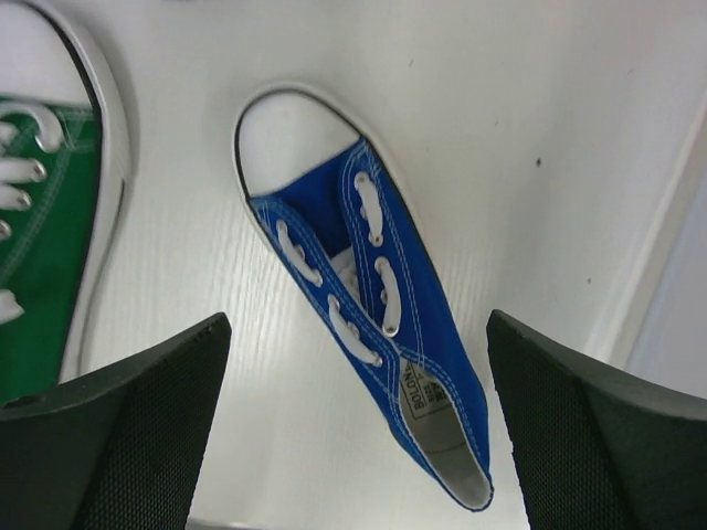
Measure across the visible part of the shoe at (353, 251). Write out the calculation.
Actual size ~ 24.3 cm
Edges: (265, 93), (491, 499)
Size in the image = sqrt((491 - 265)**2 + (499 - 93)**2) = 465 px
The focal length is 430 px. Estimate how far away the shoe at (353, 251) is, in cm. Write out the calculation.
Distance = focal length * actual size / size in the image = 430 * 24.3 / 465 = 22.5 cm
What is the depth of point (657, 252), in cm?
28.7
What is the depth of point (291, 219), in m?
0.227
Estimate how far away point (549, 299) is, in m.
0.293
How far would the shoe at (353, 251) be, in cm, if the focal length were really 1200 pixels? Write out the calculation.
Distance = focal length * actual size / size in the image = 1200 * 24.3 / 465 = 62.7 cm
